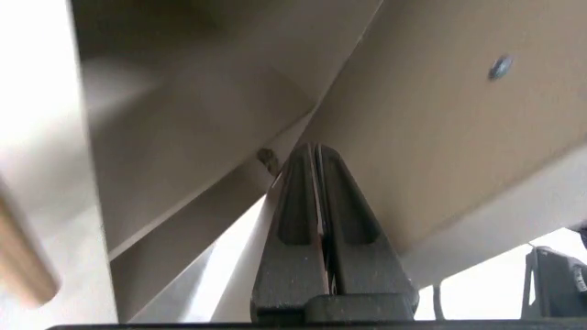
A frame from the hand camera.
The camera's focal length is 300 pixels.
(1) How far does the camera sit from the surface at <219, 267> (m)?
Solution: 0.70
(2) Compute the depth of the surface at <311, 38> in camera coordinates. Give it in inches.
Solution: 18
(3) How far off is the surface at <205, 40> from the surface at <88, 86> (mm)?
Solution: 223
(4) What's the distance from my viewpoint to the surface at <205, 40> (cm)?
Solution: 51
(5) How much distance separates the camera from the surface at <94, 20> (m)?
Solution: 0.44
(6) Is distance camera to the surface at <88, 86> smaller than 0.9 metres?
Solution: yes
